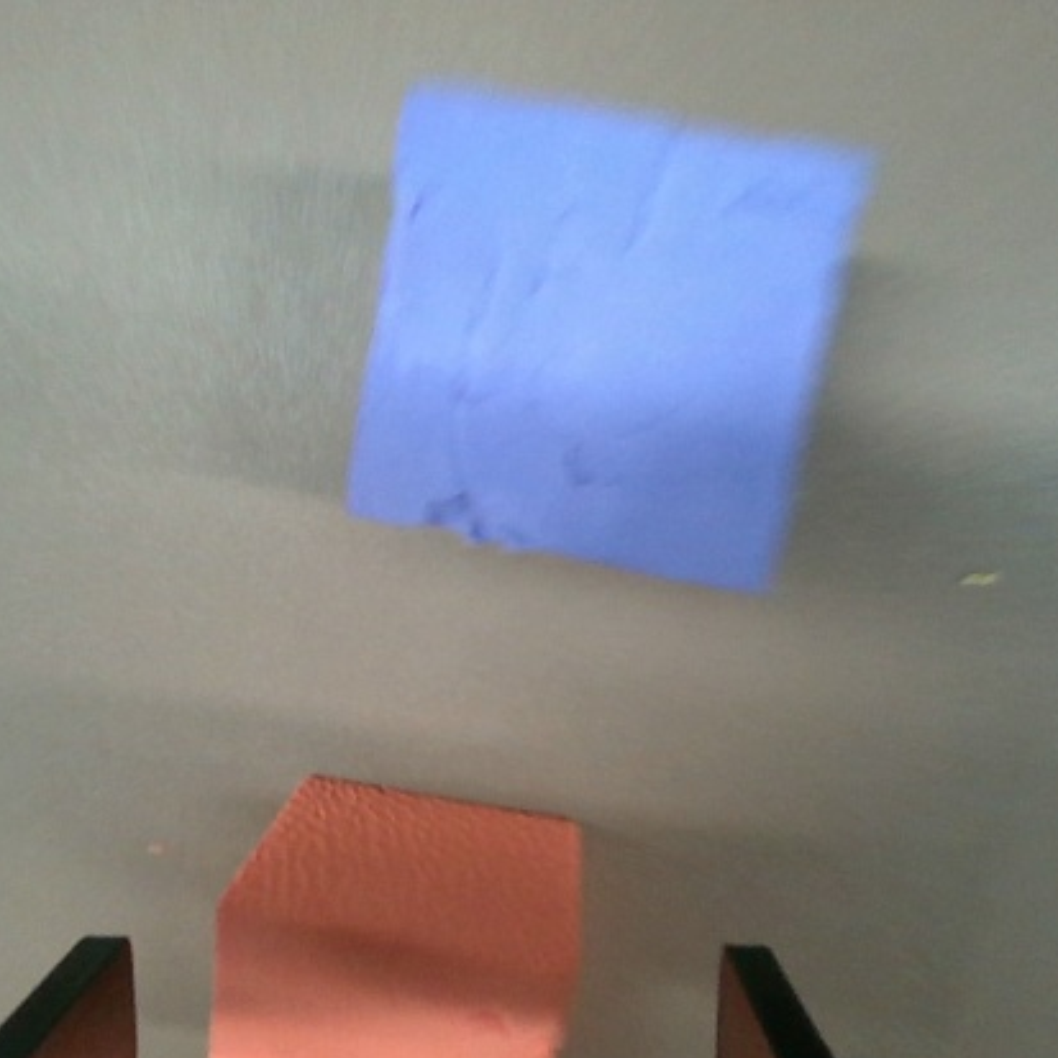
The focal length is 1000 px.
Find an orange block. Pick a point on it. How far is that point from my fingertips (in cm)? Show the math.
Where the fingertips would meet: at (427, 1001), depth ≈ 16.4 cm
Orange block: at (393, 1013), depth ≈ 15.6 cm
Forward = object depth - fingertip depth = 15.6 - 16.4 = -0.8 cm
Right of the fingertips ≈ -0.5 cm
Down from the fingertips ≈ -0.1 cm
Straight-line distance = √(forward² + right² + down²) = √((-0.8)² + (-0.5)² + (-0.1)²) = 0.9 cm
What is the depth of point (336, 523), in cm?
20.6
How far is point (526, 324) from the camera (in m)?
0.139
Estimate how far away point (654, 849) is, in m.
0.217
